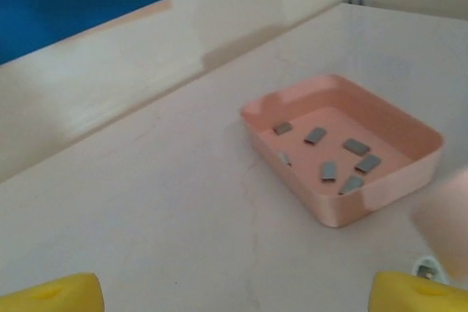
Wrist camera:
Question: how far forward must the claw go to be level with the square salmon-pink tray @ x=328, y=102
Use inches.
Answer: Close to 14.9 inches.

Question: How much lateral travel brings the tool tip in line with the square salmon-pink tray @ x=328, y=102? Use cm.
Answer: 11.6 centimetres to the right, approximately.

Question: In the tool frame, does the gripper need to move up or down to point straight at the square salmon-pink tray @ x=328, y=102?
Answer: Move down.

